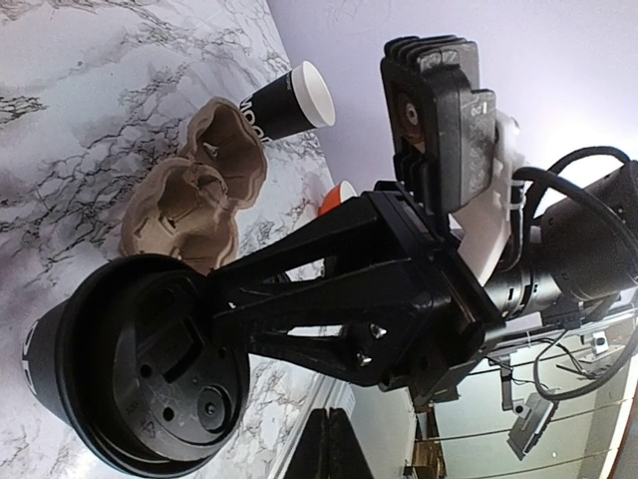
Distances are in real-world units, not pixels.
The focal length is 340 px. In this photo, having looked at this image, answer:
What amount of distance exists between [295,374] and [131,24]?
43.6cm

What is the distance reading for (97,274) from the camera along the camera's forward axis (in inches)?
3.77

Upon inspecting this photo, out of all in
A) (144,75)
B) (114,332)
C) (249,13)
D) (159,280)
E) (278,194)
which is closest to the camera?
(114,332)

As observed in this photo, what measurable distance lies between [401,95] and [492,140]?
3.1 centimetres

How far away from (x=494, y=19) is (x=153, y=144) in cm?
71.1

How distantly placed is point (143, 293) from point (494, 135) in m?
0.12

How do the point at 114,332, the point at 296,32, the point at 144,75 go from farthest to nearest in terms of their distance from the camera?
the point at 296,32 > the point at 144,75 > the point at 114,332

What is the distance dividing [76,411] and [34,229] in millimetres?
144

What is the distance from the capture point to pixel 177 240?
10.62 inches

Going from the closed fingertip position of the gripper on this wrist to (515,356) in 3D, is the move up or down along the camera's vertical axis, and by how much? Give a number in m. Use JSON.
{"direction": "down", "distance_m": 0.241}

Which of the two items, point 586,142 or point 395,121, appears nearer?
point 395,121

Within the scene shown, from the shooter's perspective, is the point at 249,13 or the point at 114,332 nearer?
the point at 114,332

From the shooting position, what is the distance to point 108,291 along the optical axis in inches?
3.85

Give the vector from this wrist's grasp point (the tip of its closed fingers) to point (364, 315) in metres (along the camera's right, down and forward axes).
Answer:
(0.013, -0.029, 0.023)

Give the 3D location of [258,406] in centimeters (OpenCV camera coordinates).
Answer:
(-6.8, 16.4, 31.4)

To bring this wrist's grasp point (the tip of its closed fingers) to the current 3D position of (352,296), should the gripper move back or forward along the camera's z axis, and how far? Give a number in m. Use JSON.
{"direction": "forward", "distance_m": 0.023}

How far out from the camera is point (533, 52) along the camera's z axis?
21.52 inches

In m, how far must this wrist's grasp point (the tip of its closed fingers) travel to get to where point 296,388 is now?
0.32

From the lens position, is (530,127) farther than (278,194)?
Yes

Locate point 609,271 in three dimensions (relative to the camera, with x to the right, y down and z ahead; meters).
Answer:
(0.126, 0.011, 0.112)

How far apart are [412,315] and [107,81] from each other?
0.950 ft

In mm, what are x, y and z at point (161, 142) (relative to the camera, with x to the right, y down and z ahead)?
(-150, -96, 276)

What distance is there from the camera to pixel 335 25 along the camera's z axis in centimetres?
65.2

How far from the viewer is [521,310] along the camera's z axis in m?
0.16

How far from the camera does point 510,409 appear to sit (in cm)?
79.6

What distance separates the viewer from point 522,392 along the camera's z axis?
792 mm

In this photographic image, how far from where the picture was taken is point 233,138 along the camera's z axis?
1.097 ft
